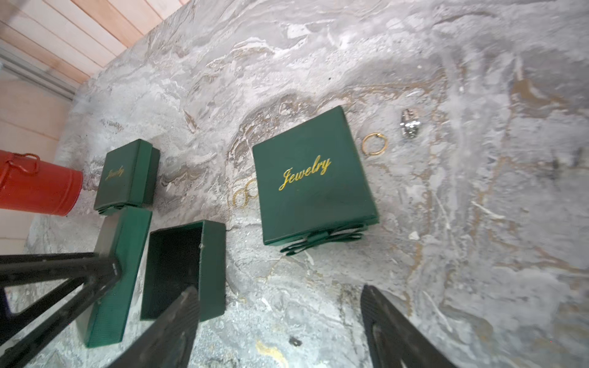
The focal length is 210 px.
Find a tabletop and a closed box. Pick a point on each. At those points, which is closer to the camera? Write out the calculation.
Tabletop: at (478, 222), depth: about 13.6 cm
Closed box: at (312, 178), depth: about 15.9 cm
Compare the depths: 13.6 < 15.9
Closer: tabletop
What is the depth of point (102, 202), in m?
0.286
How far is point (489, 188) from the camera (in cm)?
13.8
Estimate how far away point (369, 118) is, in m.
0.187
